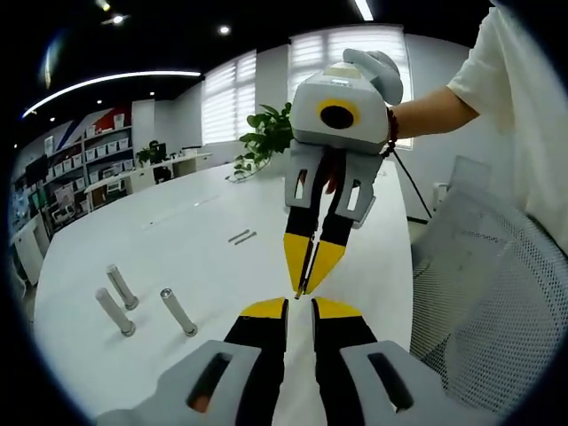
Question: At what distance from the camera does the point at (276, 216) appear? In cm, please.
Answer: Approx. 44.4 centimetres.

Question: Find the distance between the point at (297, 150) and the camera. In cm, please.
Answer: Approx. 15.8 centimetres.

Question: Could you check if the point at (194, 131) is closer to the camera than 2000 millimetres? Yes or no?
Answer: No.

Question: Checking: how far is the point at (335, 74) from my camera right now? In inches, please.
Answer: Approx. 3.7 inches.

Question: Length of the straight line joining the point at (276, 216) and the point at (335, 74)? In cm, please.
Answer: Approx. 36.8 centimetres.

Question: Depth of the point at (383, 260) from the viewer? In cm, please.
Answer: Approx. 27.7 centimetres.

